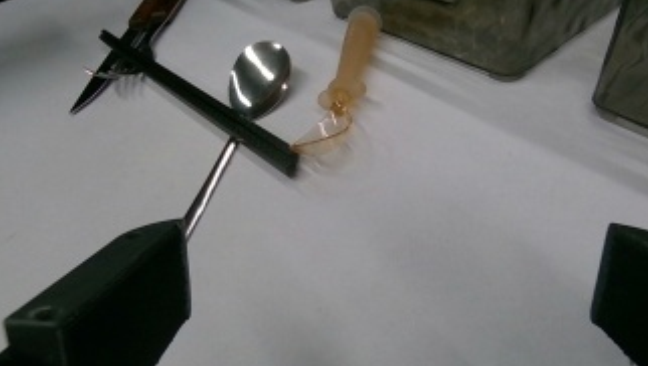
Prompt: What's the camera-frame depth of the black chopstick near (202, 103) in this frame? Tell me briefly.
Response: Somewhere near 247 mm.

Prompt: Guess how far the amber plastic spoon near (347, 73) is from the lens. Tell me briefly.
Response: Depth: 240 mm.

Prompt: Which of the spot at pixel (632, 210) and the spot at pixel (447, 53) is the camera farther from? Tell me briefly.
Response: The spot at pixel (447, 53), by depth.

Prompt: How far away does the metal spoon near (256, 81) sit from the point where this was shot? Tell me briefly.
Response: Maybe 243 mm.

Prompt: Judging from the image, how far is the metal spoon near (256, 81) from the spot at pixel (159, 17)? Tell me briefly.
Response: About 161 mm apart.

